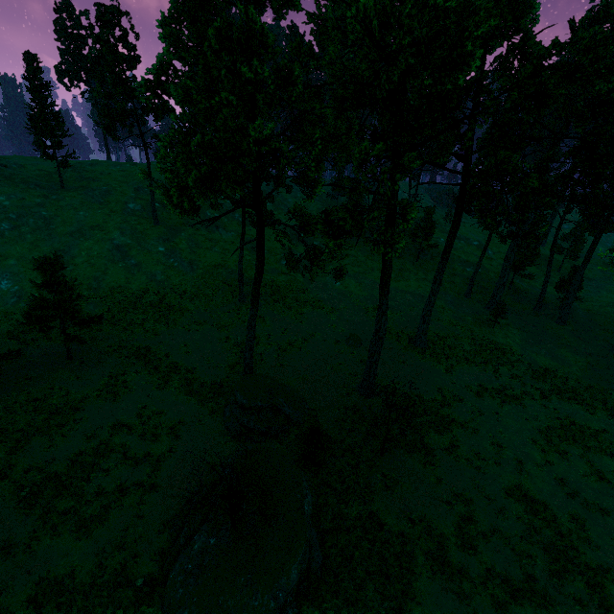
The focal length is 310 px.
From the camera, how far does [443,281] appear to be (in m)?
45.6

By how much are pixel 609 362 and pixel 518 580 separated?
1101 inches

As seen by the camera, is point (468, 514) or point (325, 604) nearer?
point (325, 604)

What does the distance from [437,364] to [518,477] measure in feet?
37.9

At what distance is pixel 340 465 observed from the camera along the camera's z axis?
741 inches

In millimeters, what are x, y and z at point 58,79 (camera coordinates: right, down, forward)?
(-43639, -39939, 53812)

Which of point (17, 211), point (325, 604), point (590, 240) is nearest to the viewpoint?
point (325, 604)

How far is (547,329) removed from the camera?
121 feet

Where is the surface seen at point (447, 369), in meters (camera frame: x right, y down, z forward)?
(13.15, 5.88, 28.72)

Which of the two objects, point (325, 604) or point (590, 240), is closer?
point (325, 604)

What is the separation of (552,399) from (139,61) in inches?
2202

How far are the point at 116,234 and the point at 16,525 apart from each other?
3519cm

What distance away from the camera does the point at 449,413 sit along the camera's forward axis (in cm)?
2348

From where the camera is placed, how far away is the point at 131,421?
20750mm

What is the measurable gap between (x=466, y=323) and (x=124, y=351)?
36.3m

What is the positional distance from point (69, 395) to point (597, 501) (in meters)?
34.0

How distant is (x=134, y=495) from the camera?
16719mm

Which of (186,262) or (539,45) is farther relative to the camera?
(186,262)

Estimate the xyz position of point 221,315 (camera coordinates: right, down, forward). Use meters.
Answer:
(-9.33, 0.89, 33.34)

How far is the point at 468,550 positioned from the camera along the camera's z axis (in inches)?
593

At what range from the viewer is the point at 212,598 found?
40.4 feet

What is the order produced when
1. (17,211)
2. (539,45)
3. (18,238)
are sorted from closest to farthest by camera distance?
(539,45) → (18,238) → (17,211)

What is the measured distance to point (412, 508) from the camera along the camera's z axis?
55.0 feet
